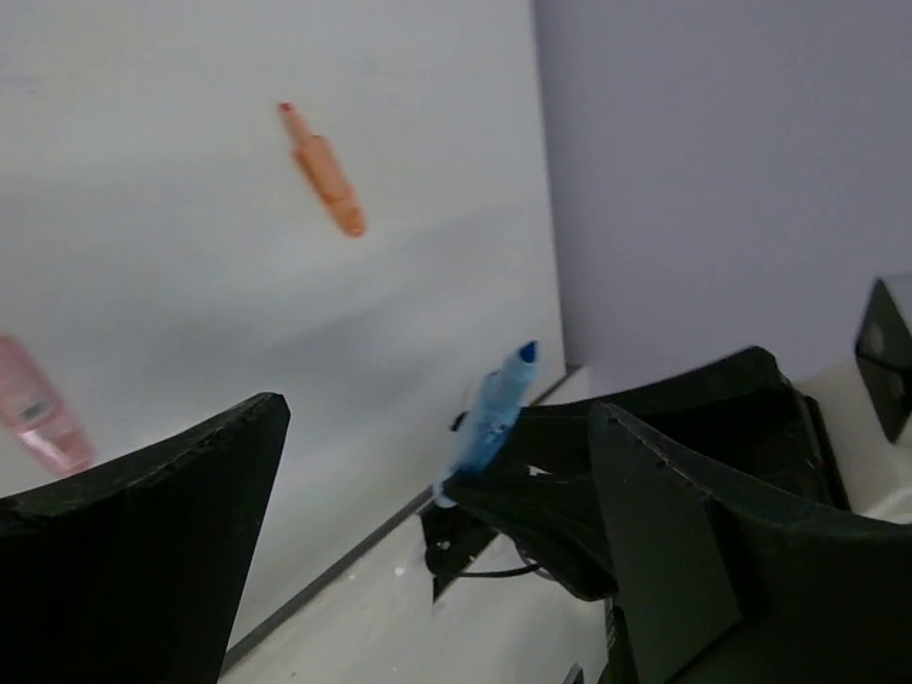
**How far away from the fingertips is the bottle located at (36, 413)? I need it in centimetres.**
25.6 centimetres

